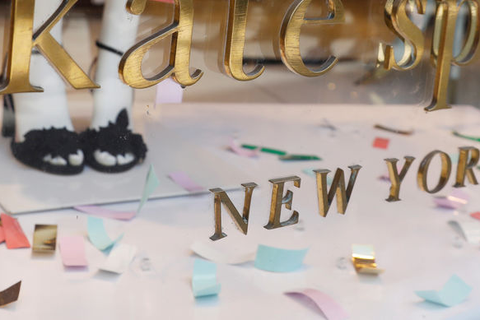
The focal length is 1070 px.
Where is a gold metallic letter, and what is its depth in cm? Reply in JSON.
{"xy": [25, 21], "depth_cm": 117.5}
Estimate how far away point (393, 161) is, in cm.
151.9
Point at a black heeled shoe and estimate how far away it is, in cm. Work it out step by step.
Position in the image: (42, 145)
Opposite edges: (2, 120), (82, 169)
Span in the image = √((82 - 2)² + (169 - 120)²) = 94 px
Physical span ≈ 11.4 cm
Distance = focal length × physical span / span in the image = 1070 × 11.4 / 94 = 129.8 cm
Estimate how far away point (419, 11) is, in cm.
147.2
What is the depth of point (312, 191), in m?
1.446
